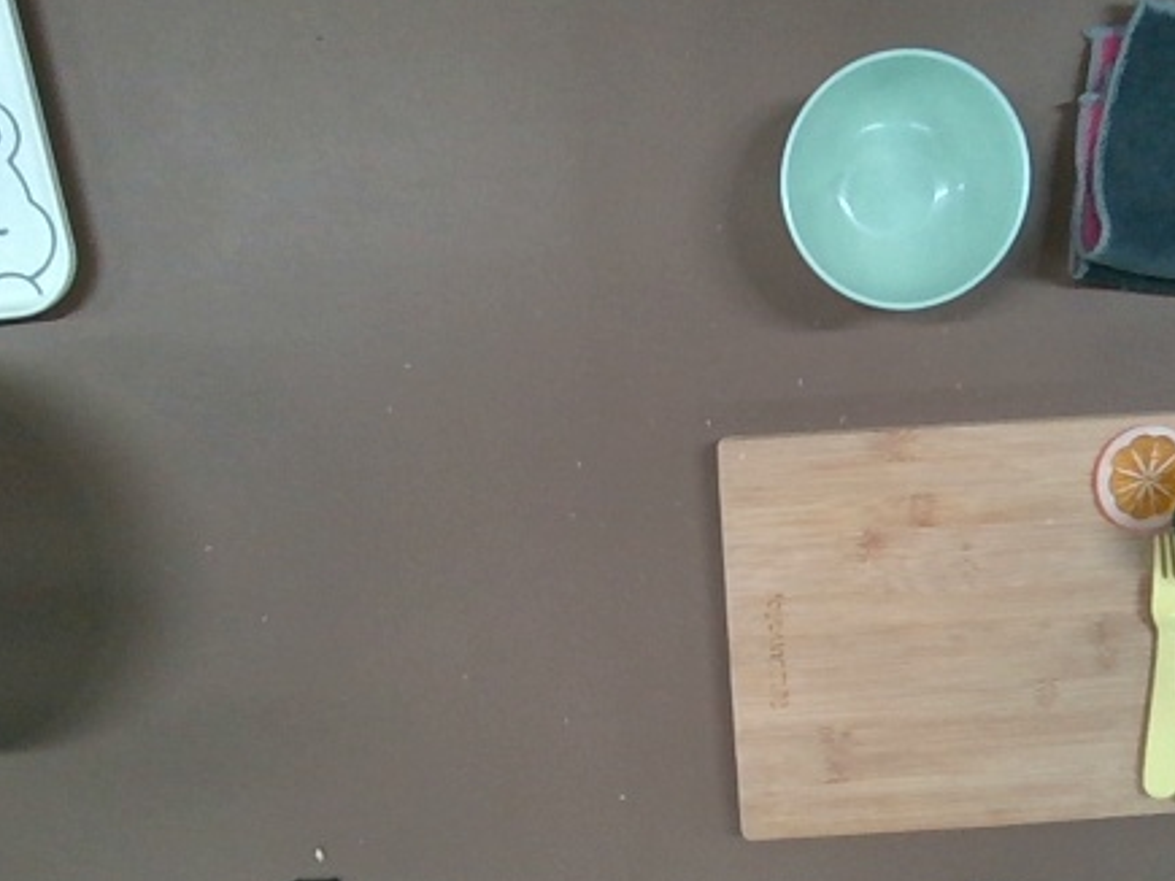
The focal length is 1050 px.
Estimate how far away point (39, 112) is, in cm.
53.7
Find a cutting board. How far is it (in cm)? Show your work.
Location: (1014, 625)
Opposite edges: (1015, 423), (1037, 823)
Size in pixels = sqrt((1037 - 1015)^2 + (823 - 423)^2) = 401 px
Actual size ≈ 23.9 cm
Depth = focal length * actual size / size in pixels = 1050 * 23.9 / 401 = 62.6 cm
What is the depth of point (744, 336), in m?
0.57
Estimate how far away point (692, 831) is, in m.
0.63
